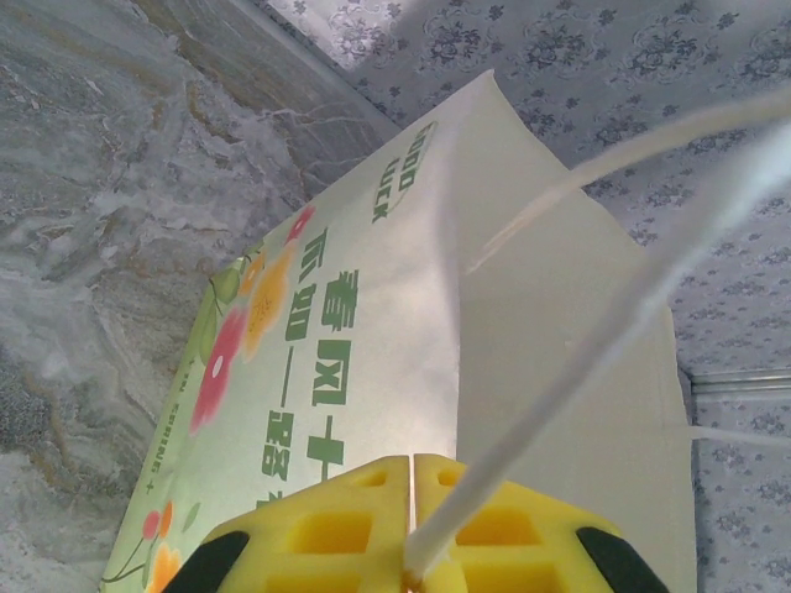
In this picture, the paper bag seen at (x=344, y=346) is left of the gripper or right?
left
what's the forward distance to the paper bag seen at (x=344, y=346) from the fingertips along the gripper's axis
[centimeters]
around 5.6 cm
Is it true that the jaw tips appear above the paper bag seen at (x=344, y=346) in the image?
no
